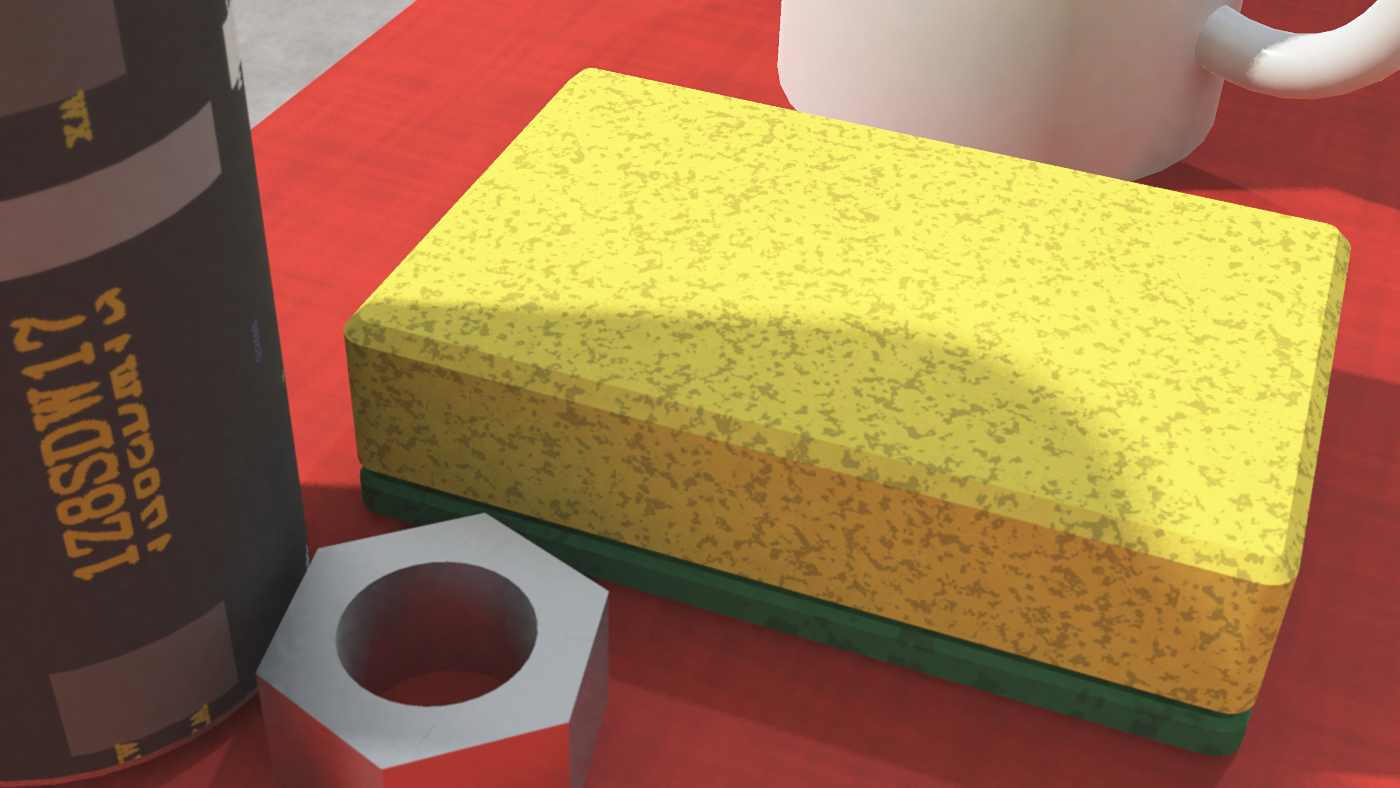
**Question:** Tell me how far into the scene the nut near 432,626 sits, measured from the camera. (Unit: m)
**Answer:** about 0.20 meters

**Question:** What is the depth value of the spot at 917,470, in m?
**Answer:** about 0.19 meters

**Question:** How far does the camera sit from the spot at 1250,7, in m?
**Answer:** about 0.34 meters

**Question:** Which is closer to where the photo was taken from, the sponge near 872,395 or the spot at 36,38?
**Answer:** the spot at 36,38

**Question:** What distance is the spot at 1191,754 from the camera at, in m?
**Answer:** about 0.20 meters

**Question:** which is nearer, the spot at 245,189 or the spot at 1360,759
**Answer:** the spot at 245,189

